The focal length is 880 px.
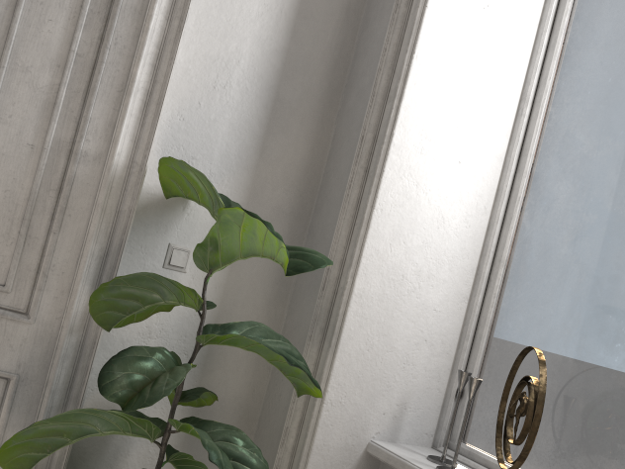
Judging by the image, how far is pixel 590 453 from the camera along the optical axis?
7.87 ft

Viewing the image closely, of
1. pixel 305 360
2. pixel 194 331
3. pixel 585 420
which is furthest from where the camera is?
pixel 194 331

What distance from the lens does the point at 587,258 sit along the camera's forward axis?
8.44ft

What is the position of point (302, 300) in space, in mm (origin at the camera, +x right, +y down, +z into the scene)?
(-34, 219, 2920)

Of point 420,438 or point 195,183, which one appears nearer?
point 195,183

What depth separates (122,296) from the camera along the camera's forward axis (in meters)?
2.54

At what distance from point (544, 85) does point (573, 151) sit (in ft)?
0.94

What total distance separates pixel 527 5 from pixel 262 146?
100 centimetres

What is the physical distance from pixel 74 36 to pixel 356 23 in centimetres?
94

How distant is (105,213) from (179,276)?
313 millimetres

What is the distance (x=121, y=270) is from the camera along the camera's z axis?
2.70m

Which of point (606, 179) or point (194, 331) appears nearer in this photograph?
point (606, 179)

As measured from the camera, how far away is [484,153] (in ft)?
9.42

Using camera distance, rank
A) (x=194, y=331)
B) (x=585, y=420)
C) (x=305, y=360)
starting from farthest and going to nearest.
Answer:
(x=194, y=331), (x=305, y=360), (x=585, y=420)

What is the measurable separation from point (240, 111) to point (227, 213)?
2.12 ft

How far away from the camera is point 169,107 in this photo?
2720mm

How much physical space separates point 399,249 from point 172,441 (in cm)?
95

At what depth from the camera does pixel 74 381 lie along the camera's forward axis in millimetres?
2649

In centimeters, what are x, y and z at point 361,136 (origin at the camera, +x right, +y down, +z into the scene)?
(15, -31, 276)

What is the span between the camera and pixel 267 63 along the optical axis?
286 cm

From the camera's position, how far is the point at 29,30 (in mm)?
2650

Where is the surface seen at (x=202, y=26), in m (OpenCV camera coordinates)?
(-0.34, -0.65, 2.74)

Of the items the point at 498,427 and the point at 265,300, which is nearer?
the point at 498,427
